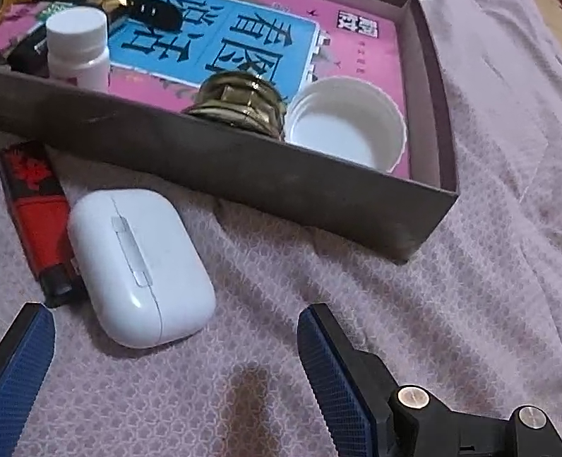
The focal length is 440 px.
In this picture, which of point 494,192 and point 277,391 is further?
point 494,192

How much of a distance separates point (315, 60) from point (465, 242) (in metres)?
0.14

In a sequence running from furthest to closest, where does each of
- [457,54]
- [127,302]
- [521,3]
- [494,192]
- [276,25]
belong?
1. [521,3]
2. [457,54]
3. [276,25]
4. [494,192]
5. [127,302]

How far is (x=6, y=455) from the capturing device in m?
0.07

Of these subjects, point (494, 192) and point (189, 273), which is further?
point (494, 192)

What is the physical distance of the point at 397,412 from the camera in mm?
80

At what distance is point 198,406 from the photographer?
13.0 centimetres

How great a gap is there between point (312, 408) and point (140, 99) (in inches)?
6.05

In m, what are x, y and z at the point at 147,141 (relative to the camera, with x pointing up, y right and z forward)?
(0.033, -0.050, 0.159)

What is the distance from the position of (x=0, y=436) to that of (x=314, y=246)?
131mm

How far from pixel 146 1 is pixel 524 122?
0.27 m

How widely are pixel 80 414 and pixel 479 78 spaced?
329mm

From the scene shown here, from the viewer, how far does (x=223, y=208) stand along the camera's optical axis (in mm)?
174

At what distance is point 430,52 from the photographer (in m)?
0.23

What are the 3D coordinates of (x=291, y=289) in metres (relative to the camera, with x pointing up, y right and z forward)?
(-0.022, 0.004, 0.162)

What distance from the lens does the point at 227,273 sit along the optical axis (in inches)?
6.31

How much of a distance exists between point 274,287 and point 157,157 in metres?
0.07

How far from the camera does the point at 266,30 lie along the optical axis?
0.842ft

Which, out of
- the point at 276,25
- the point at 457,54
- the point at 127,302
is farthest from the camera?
the point at 457,54

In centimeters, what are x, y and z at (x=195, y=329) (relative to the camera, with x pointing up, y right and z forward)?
(-3.4, -2.8, 14.3)

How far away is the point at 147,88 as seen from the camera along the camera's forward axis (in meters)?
0.20

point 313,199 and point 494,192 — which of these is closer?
point 313,199

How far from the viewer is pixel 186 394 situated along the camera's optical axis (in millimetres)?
132
